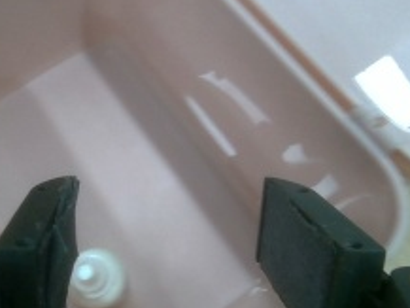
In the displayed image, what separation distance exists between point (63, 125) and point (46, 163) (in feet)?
0.10

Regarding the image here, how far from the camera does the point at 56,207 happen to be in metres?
0.08

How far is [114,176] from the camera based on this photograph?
0.27 meters

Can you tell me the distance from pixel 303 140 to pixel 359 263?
0.12 meters

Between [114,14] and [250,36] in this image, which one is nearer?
[250,36]

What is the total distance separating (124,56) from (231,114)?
0.355 feet

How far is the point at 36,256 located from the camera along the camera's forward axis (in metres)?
0.07

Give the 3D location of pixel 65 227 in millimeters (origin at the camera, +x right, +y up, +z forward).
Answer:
(-29, -15, 82)

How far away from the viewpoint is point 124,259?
252mm

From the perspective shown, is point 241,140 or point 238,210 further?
point 238,210

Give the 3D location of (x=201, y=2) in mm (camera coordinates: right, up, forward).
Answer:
(-3, 69, 195)

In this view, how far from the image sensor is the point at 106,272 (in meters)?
0.20

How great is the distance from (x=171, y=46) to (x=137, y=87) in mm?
57

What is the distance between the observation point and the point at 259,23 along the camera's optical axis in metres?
0.19

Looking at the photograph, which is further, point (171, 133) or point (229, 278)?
point (171, 133)

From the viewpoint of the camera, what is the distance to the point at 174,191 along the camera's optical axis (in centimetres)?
27.2

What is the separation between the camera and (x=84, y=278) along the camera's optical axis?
0.633ft
